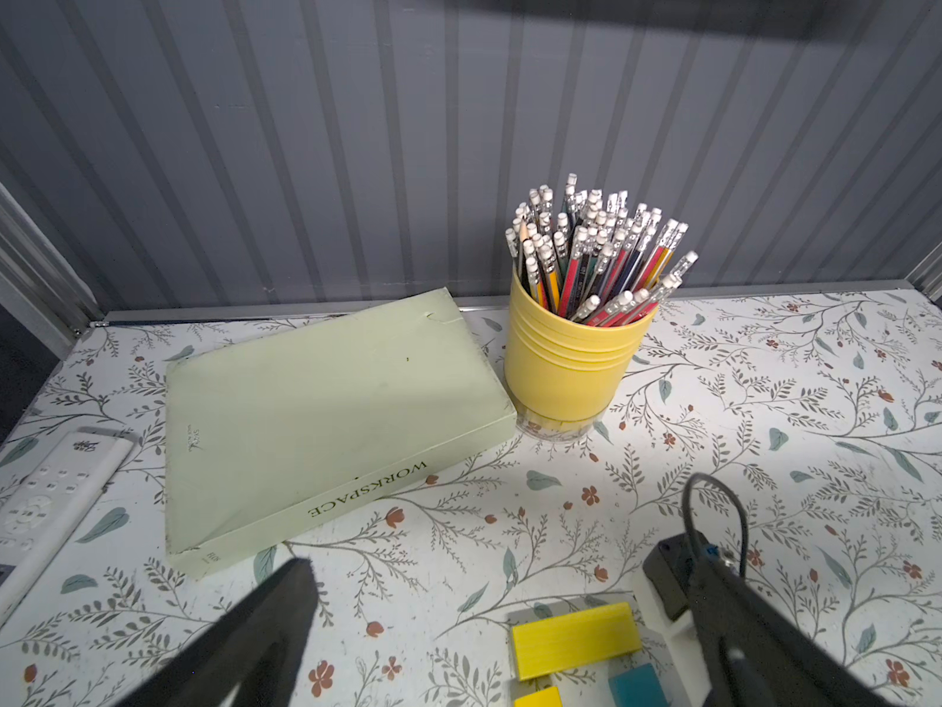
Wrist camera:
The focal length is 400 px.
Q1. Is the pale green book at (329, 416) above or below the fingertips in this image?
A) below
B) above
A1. B

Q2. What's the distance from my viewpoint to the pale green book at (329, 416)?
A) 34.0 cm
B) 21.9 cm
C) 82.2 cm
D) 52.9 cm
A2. A

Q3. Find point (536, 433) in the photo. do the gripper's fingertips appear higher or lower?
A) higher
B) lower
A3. B

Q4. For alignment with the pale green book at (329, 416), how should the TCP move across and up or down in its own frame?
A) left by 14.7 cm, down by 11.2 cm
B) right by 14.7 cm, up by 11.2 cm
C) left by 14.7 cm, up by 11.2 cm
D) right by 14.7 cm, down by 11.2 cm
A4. A

